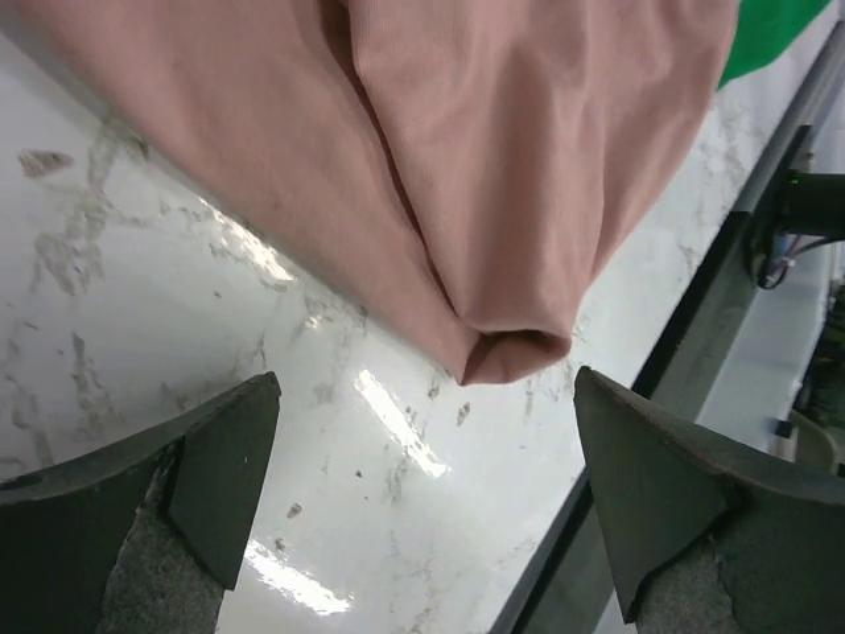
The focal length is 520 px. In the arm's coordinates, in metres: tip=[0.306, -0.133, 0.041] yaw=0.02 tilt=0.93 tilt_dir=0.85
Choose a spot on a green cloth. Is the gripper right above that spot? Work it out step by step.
Green cloth: at (770, 23)
Spot straight below the gripper: (348, 353)
Offset right in the image ≈ 0.290 m
Offset up in the image ≈ 0.151 m
Image right, in the arm's axes = (cos(yaw), sin(yaw)) = (cos(0.02), sin(0.02)) = (1.000, 0.020)
Image up, in the arm's axes = (-sin(yaw), cos(yaw)) = (-0.020, 1.000)
Move = offset right × image right + offset up × image up = 0.290 × (1.000, 0.020) + 0.151 × (-0.020, 1.000) = (0.287, 0.157) m
Target = tip + move = (0.306, -0.133) + (0.287, 0.157) = (0.593, 0.024) m
Distance to move = √(0.287² + 0.157²) = 0.327 m
Lined up (within 0.02 m)? 0.327 ≥ 0.02, so no
